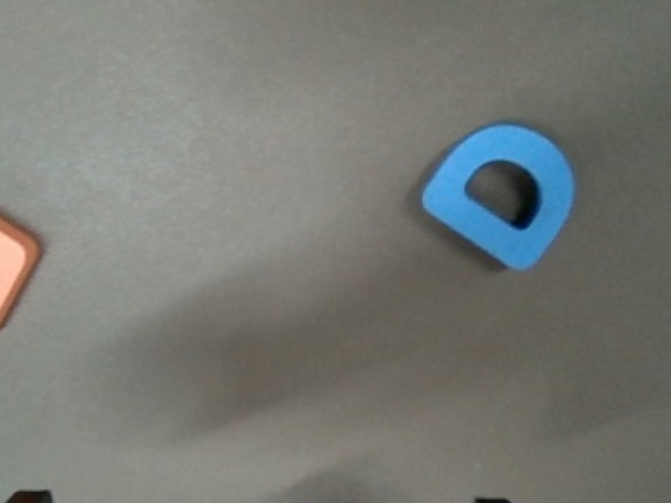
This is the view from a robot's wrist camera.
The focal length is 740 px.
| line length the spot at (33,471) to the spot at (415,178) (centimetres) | 13.2 |
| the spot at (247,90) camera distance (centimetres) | 17.7 |
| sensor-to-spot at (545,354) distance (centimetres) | 18.9 |
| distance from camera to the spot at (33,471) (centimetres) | 20.2 |
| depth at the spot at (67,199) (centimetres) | 18.4 |
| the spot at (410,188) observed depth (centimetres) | 18.1 |
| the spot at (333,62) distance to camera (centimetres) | 17.4 |
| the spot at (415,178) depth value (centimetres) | 18.0 |
